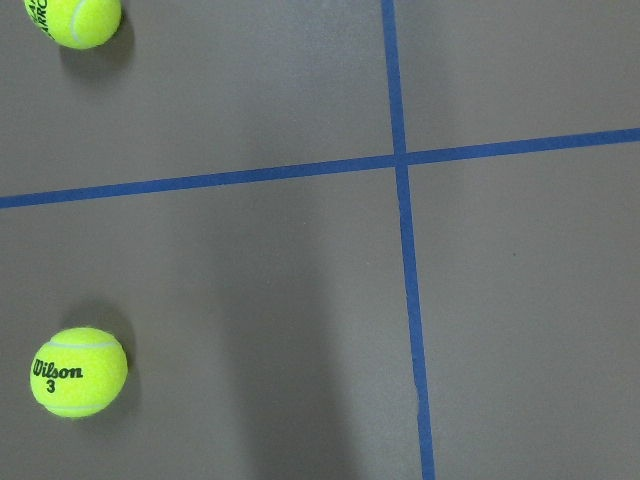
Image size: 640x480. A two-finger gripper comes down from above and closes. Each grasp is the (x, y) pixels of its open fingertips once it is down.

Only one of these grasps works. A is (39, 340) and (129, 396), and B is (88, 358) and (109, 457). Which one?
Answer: A

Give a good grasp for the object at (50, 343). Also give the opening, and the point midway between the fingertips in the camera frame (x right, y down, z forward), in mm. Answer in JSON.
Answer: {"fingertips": [[60, 317], [107, 420]], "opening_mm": 90, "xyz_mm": [-186, 103, 363]}

